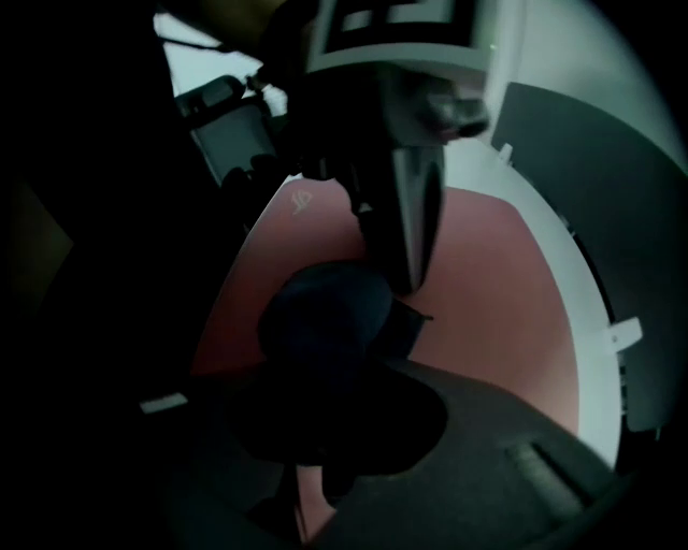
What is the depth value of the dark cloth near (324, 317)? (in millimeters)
about 91 mm
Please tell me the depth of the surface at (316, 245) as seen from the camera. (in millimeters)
about 158 mm
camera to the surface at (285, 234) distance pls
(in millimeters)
about 169 mm
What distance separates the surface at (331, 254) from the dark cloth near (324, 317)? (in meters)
about 0.074 m
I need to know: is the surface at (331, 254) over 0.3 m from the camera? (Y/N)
N
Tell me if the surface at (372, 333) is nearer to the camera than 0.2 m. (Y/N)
Y
